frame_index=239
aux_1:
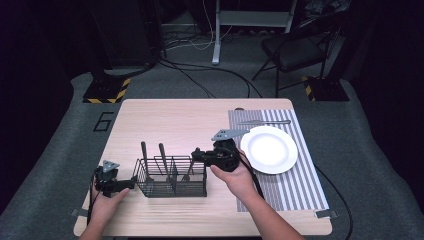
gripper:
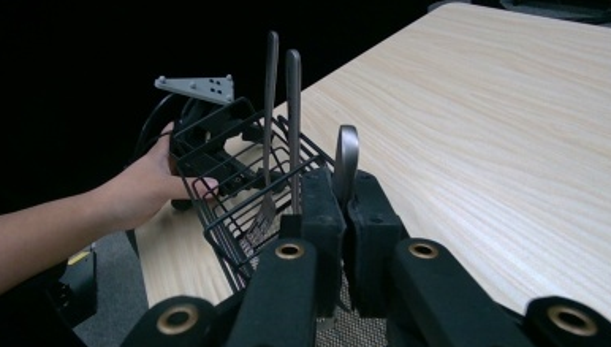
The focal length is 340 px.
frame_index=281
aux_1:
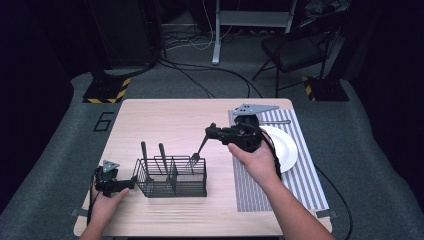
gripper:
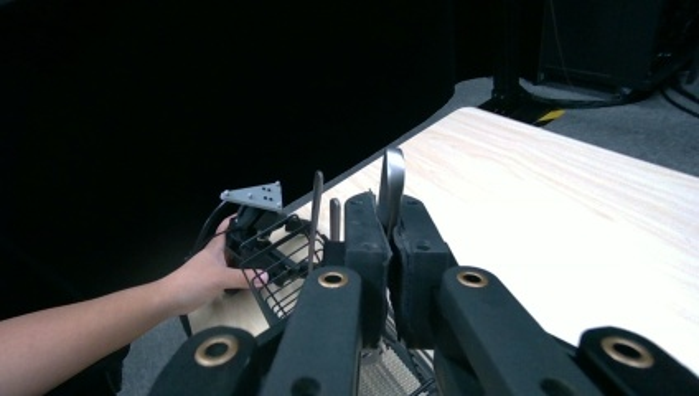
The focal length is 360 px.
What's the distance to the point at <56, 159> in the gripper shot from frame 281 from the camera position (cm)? 91 centimeters
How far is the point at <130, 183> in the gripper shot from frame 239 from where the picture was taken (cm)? 34 centimeters
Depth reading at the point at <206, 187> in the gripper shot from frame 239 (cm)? 34 centimeters
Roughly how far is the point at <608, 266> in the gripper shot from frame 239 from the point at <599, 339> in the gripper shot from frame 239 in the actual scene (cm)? 25 centimeters
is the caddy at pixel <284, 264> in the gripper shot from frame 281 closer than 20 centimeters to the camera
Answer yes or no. no
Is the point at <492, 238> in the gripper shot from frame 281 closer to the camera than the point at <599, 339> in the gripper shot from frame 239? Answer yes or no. no
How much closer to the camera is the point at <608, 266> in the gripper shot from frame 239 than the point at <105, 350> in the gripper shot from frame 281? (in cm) 15 centimeters
